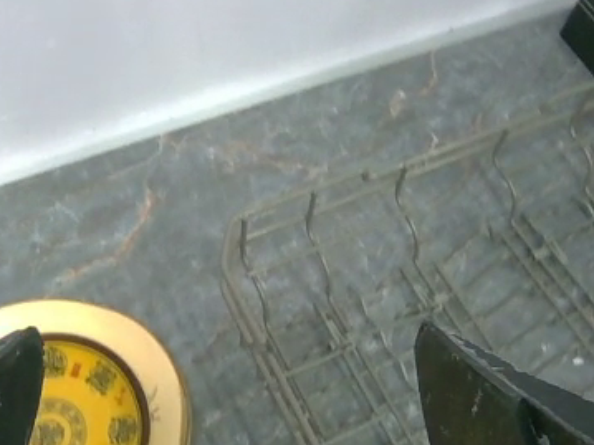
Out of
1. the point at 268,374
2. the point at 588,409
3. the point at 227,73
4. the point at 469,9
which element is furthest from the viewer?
the point at 469,9

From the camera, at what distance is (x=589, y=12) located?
27.61 inches

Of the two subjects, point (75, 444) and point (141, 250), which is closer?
point (75, 444)

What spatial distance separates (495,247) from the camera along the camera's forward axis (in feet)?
1.92

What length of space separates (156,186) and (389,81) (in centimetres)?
26.7

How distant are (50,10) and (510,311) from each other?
0.44m

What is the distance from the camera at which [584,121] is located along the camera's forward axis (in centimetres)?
67.8

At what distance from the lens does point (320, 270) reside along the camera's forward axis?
55.9 centimetres

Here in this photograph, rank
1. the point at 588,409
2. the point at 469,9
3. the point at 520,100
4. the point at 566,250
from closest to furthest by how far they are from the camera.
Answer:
the point at 588,409, the point at 566,250, the point at 520,100, the point at 469,9

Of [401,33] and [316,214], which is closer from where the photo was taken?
[316,214]

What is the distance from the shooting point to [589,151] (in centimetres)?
65.8

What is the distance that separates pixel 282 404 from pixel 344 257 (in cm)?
14.4

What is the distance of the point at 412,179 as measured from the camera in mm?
622

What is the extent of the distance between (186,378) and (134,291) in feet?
0.29

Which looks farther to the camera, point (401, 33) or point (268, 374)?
point (401, 33)

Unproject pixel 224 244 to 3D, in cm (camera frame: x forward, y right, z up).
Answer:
(55.7, -6.3, -1.9)

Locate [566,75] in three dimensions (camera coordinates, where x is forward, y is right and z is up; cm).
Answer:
(71.3, 27.9, 15.2)

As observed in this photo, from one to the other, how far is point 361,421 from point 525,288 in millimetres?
188

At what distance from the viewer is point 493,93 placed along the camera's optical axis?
0.69 meters

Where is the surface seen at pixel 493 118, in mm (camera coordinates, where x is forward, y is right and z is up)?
(672, 194, 103)

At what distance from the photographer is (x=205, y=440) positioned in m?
0.47

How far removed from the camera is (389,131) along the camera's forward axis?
25.65 inches

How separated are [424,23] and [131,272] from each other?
42.1cm
